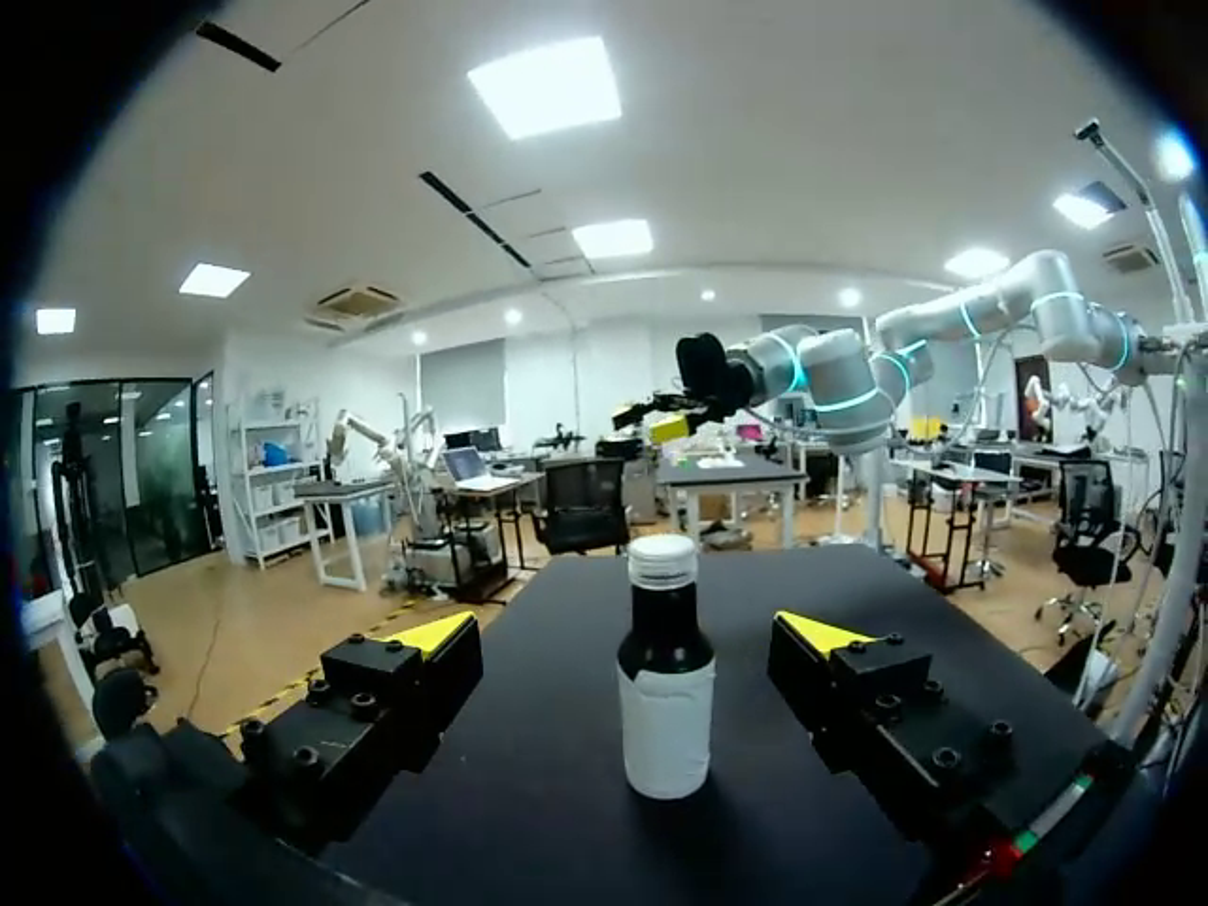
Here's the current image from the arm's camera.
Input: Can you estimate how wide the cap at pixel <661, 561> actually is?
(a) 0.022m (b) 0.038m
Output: b
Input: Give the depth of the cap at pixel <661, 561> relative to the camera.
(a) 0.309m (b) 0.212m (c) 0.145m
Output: b
